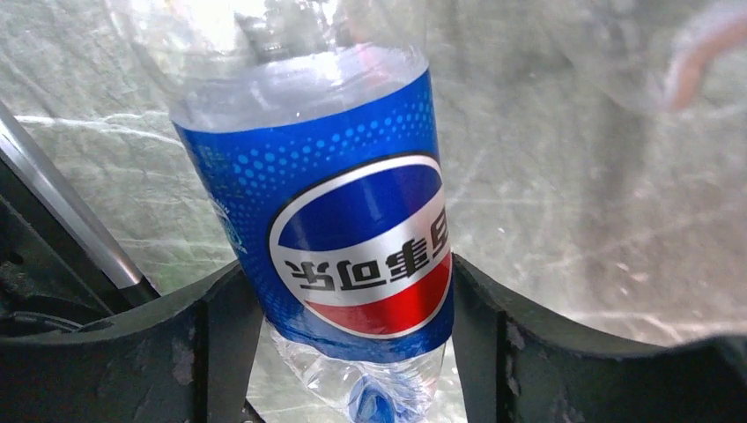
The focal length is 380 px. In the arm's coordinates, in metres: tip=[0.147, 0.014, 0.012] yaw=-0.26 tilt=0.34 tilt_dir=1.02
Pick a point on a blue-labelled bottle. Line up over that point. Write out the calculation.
Blue-labelled bottle: at (292, 78)
Where the gripper would land: (357, 258)
Gap right in the image ≈ -0.014 m
Gap up in the image ≈ 0.076 m
Image right, in the arm's axes = (cos(yaw), sin(yaw)) = (cos(-0.26), sin(-0.26)) = (0.966, -0.257)
Image up, in the arm's axes = (-sin(yaw), cos(yaw)) = (0.257, 0.966)
Move = gap right × image right + gap up × image up = -0.014 × (0.966, -0.257) + 0.076 × (0.257, 0.966) = (0.006, 0.077) m
New position = tip + move = (0.147, 0.014) + (0.006, 0.077) = (0.153, 0.091) m
Distance to move = √(0.006² + 0.077²) = 0.077 m
Lined up to begin with (within 0.02 m)? 0.077 ≥ 0.02, so no
